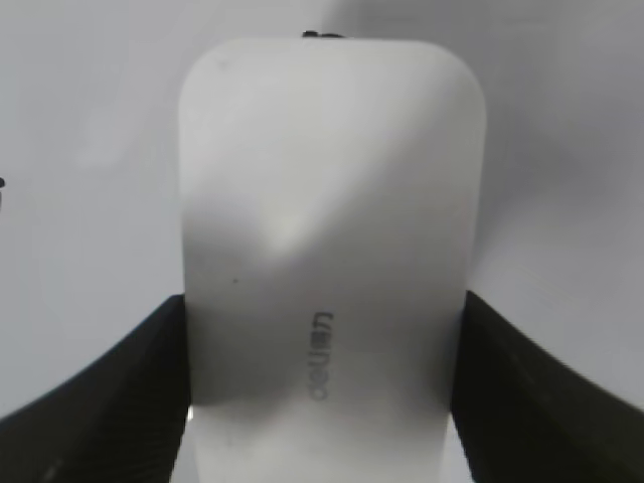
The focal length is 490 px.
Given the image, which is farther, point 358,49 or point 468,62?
point 468,62

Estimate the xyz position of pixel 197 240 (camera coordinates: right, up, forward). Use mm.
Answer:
(-26, -4, 102)

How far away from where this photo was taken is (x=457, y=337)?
0.353ft

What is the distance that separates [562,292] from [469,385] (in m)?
0.10

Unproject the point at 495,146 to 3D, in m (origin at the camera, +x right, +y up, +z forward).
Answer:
(0.064, 0.029, 0.186)

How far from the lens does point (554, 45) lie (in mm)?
180

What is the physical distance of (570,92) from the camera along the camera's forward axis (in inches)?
7.12

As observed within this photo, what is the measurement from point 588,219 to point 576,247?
0.01 m

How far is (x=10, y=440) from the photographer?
2.51 inches

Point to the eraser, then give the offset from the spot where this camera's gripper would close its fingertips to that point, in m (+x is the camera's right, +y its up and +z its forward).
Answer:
(328, 222), offset (0.002, 0.026, -0.021)

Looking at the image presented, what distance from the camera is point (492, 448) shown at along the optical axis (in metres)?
0.09

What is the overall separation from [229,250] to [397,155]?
0.04 meters

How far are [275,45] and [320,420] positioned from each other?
7.8cm

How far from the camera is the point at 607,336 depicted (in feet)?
0.62

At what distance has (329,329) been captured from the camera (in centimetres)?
10.3

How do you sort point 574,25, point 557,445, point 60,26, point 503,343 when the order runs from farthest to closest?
point 60,26 > point 574,25 > point 503,343 > point 557,445

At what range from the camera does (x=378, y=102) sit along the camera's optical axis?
0.315 feet
